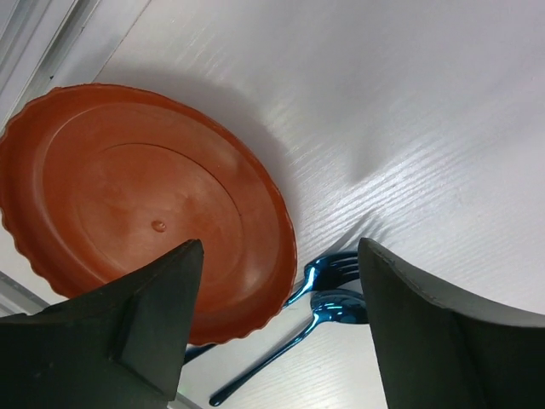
The camera is separated from the spot at pixel column 392, row 127 by 0.15 m.
From where the picture was taken, the spot at pixel column 262, row 378 is about 0.27 m away.
Between the spot at pixel column 392, row 127 and the spot at pixel column 197, row 186, the distance is 0.10 m.
Looking through the camera, the spot at pixel column 197, row 186 is about 0.18 m away.
The image puts the spot at pixel column 483, row 222 at a depth of 0.17 m.
How much farther the spot at pixel column 327, row 279 is than the spot at pixel column 91, row 350 from the camera: 0.13 m.
Looking through the camera, the spot at pixel column 200, row 181 is about 0.18 m away.
